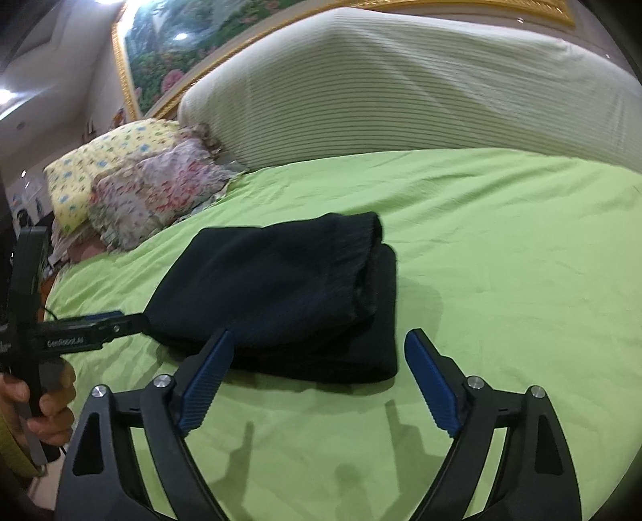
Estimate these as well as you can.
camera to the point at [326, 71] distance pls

about 37.3 centimeters

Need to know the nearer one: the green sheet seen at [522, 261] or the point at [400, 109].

the green sheet seen at [522, 261]

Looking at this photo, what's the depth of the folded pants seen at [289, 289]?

about 16.6 centimeters

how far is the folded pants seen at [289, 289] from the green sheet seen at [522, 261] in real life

about 21.5 centimeters

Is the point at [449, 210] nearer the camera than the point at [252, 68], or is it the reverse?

the point at [449, 210]

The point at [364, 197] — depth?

about 34.4 centimeters

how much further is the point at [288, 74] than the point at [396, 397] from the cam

about 26.4 centimeters

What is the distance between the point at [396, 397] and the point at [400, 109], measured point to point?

about 45.2 centimeters

